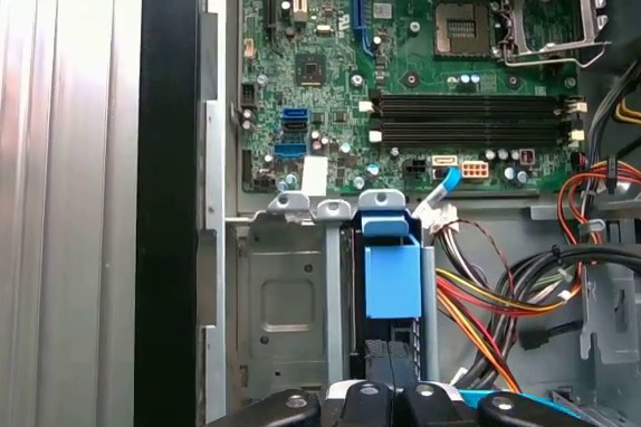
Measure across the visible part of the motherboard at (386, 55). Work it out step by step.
True size ≈ 23.2 cm
Endpoints: (241, 55), (573, 55)
Size in the image = 573 − 241 = 332 px
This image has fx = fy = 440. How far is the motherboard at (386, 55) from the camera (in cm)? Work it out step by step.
Distance from the camera = focal length × true size ÷ size in the image = 440 × 23.2 ÷ 332 = 30.7 cm
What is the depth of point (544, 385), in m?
0.318
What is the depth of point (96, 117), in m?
0.314
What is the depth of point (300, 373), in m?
0.304
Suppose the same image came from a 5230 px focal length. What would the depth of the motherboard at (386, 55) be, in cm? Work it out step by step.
Distance from the camera = focal length × true size ÷ size in the image = 5230 × 23.2 ÷ 332 = 365.5 cm
